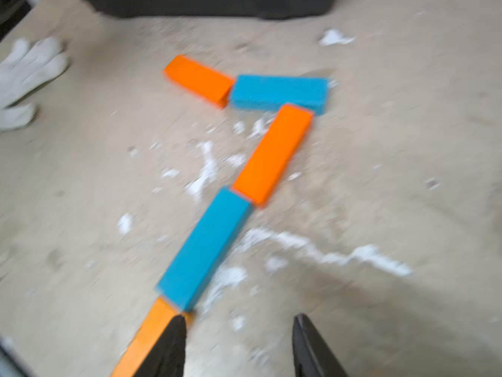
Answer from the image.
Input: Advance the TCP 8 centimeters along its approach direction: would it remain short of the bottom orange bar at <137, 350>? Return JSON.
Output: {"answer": false}
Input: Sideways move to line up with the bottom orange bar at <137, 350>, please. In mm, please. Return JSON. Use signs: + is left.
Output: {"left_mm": 70}
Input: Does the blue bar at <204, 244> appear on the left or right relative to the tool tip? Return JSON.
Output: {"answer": "left"}
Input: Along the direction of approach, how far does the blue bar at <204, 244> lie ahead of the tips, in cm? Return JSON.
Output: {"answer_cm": 9.2}
